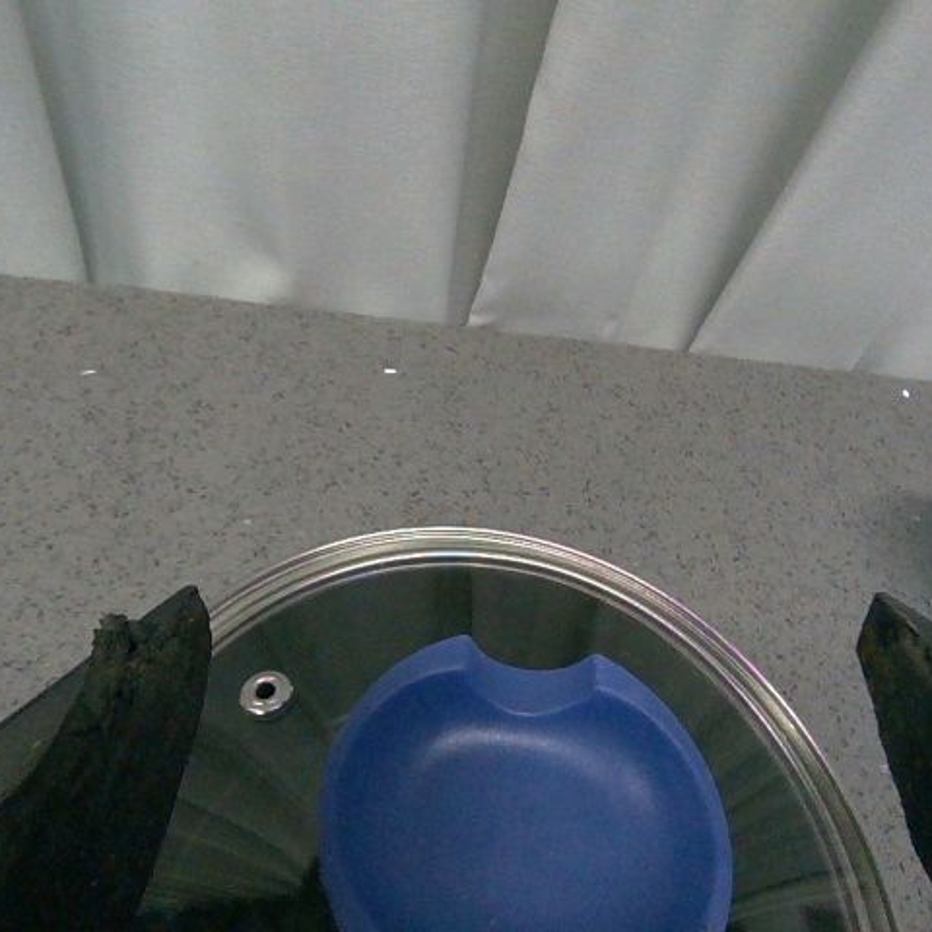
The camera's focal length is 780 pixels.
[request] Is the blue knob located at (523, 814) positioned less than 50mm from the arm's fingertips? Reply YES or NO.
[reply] YES
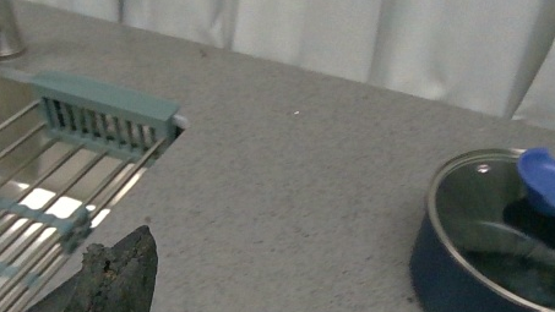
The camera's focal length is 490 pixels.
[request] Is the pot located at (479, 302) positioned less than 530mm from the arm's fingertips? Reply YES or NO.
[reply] YES
